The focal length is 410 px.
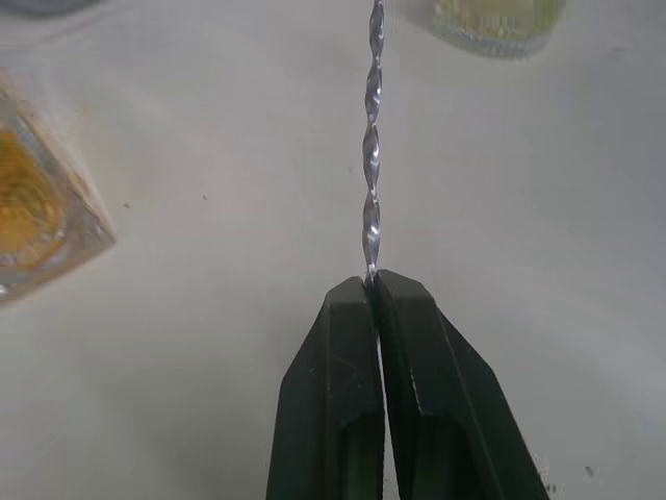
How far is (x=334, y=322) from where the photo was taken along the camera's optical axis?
0.230ft

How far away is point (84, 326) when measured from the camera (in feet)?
0.428

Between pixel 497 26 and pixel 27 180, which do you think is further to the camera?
pixel 497 26

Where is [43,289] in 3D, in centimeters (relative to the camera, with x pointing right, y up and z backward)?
(-9.8, -1.3, -13.7)

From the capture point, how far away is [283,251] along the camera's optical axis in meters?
0.146

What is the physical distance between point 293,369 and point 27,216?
0.106 metres

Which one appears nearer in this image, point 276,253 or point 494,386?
point 494,386

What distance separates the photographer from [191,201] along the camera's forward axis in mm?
160

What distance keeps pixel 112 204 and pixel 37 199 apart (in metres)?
0.031

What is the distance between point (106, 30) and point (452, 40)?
0.628 feet

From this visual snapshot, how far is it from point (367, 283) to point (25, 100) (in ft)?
0.640

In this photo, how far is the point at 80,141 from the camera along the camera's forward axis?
0.577 ft

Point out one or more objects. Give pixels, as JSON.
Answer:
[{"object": "thin twisted shaft", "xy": [368, 156]}]

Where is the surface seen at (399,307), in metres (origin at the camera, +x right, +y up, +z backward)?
(0.012, -0.010, -0.074)

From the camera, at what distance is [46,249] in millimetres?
128

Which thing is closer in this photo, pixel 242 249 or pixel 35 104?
pixel 242 249

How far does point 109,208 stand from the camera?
0.515 ft

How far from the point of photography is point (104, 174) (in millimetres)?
166
